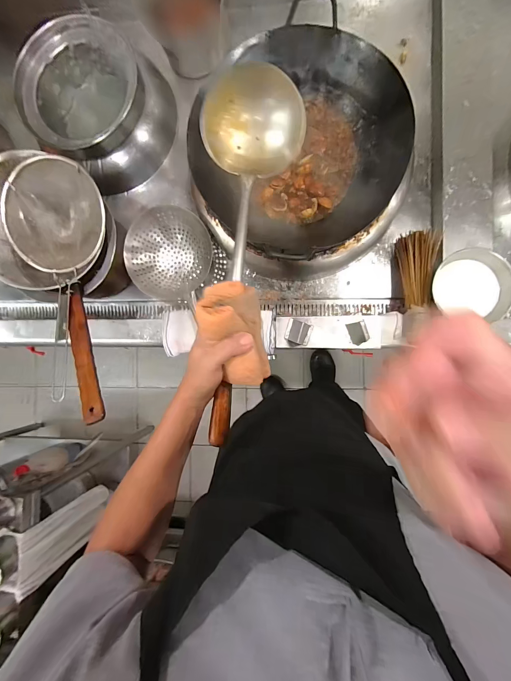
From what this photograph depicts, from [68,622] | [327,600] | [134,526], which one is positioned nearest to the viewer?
[327,600]

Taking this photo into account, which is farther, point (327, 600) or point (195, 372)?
point (195, 372)

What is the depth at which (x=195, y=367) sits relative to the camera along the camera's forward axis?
36.6cm

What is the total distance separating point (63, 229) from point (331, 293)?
68.0 centimetres

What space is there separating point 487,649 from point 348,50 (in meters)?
0.890

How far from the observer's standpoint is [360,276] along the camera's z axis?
1232mm

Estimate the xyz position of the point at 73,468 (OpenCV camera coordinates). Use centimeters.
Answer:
(-66.4, 46.6, 105.6)

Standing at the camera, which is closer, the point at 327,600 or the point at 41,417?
the point at 327,600

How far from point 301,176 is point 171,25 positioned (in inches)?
19.83

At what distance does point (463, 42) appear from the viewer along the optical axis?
691mm

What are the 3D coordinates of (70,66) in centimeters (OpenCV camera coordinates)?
(-43.9, -64.9, 68.5)

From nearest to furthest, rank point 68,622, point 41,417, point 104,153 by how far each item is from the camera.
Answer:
1. point 68,622
2. point 104,153
3. point 41,417

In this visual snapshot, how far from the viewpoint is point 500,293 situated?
2.108 ft

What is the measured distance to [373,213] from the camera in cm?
57.4

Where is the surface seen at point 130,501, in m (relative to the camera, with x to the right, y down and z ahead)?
(-0.157, 0.203, 0.365)

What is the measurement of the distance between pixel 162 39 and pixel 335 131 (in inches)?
19.72

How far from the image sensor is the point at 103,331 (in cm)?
74.6

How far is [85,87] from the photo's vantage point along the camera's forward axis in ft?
2.269

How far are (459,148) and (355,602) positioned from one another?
3.039ft

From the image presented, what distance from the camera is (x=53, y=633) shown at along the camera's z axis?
233mm

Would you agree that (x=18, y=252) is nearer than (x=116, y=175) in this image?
Yes

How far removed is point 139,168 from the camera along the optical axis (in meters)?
0.815

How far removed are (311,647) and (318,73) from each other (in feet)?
2.903
